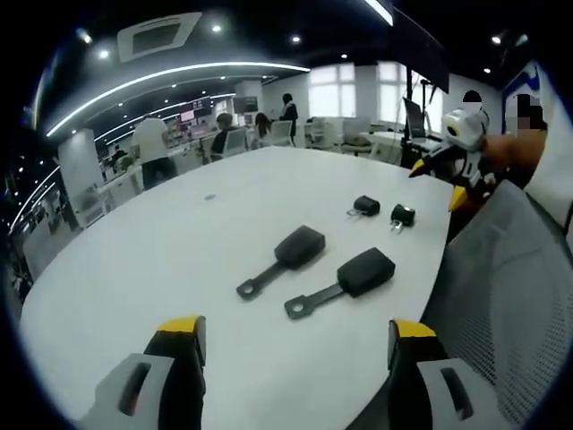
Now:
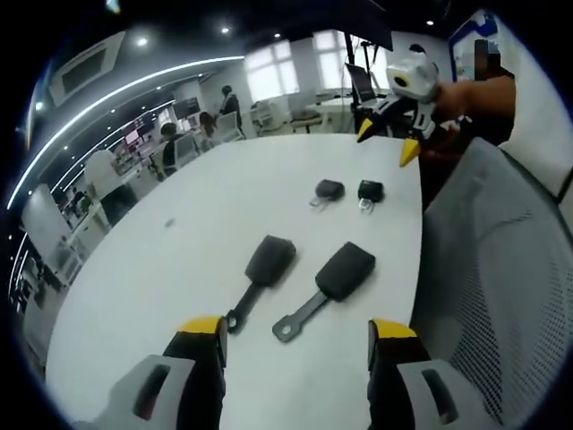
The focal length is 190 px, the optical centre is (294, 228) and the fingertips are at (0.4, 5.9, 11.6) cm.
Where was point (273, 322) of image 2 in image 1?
[287, 298]
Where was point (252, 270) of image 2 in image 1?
[280, 250]
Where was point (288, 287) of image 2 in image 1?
[310, 273]
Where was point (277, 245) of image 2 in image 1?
[309, 235]
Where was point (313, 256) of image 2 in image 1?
[339, 254]
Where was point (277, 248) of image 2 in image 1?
[309, 238]
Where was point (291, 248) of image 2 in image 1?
[321, 242]
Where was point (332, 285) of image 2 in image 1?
[352, 278]
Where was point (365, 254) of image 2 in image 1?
[387, 261]
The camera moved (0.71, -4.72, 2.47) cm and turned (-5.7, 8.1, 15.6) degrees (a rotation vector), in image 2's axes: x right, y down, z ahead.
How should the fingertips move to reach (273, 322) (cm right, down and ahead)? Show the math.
In image 1: (287, 298)
Lens distortion: too large to triangulate
Estimated depth ~ 22.2 cm
Right of the camera ~ -2.7 cm
Down from the camera ~ 12.1 cm
Offset = (right, down, depth) - fingertips = (-2.7, 12.1, 22.2) - (0.4, 5.9, 11.6) = (-3.1, 6.2, 10.6) cm
Between the fingers? no
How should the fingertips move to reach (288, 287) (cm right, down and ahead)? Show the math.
In image 1: (310, 273)
Lens distortion: small
Corrected for the turn = (310, 273) rotated by (5.7, -8.1, -15.6) degrees = (292, 251)
Parallax in y = 251 - 287 = -36 px
Pixels from centre = 251 - 228 = 23 px
Depth = (focal length * move down - pixels from centre * move ahead) / parallax = (190 * (-4.72) - 23 * 2.47) / (-36) = (-896.8 - 56.81) / (-36) = -953.61 / (-36) = 26.5 cm
Right of the camera ~ -0.8 cm
Down from the camera ~ 8.5 cm
Offset = (right, down, depth) - fingertips = (-0.8, 8.5, 26.5) - (0.4, 5.9, 11.6) = (-1.2, 2.6, 14.9) cm
Between the fingers? no
